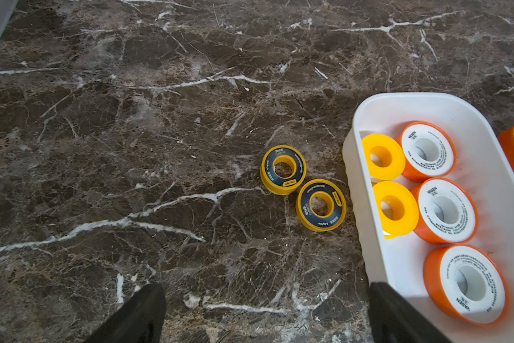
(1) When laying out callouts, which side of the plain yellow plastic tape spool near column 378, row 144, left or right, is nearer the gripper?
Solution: Left
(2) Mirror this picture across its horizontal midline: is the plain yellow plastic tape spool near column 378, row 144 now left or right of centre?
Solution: Right
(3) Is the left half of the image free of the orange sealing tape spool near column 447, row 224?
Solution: Yes
